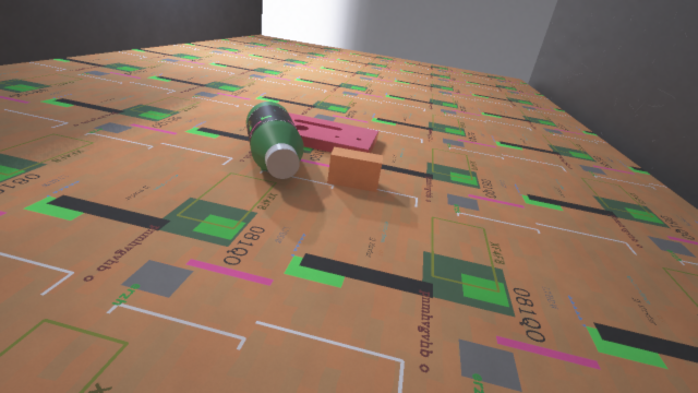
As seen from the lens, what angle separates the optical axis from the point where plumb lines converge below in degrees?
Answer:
62
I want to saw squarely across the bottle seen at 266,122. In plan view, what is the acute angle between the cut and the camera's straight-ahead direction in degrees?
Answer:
73
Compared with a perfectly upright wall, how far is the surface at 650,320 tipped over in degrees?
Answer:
90
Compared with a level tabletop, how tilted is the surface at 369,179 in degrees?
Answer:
90
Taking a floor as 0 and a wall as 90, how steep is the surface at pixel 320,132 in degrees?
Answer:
2
